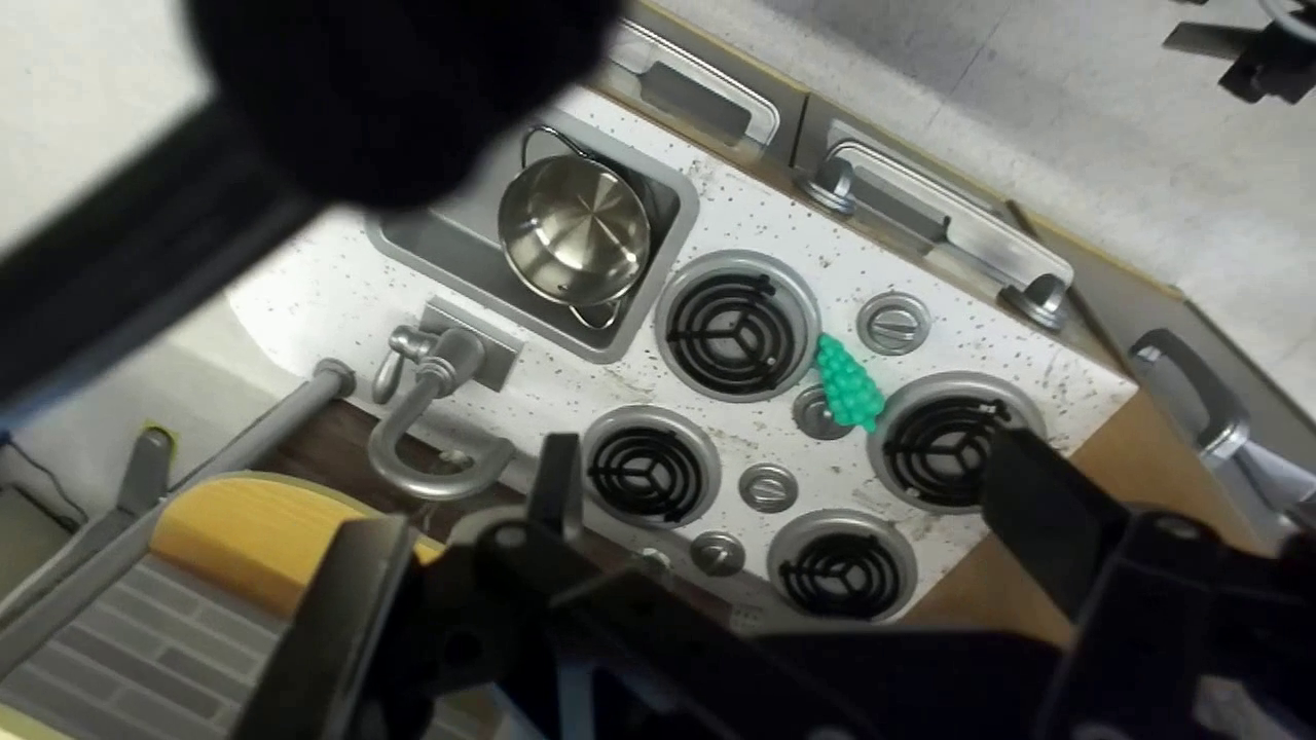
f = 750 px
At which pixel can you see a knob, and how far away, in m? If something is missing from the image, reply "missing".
(815, 414), 0.631m
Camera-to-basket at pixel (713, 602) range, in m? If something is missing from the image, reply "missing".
missing
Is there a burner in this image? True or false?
True
